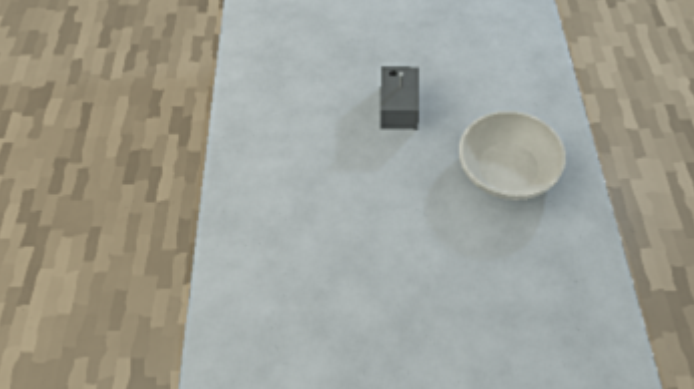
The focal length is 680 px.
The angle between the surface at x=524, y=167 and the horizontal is 0°.
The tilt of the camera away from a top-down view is 33°.
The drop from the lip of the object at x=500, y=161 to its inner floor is 3.3 centimetres.
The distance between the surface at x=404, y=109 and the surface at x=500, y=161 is 14.5 centimetres.
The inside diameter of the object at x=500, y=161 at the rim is 12.8 centimetres.
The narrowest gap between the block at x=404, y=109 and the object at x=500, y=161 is 6.6 centimetres.
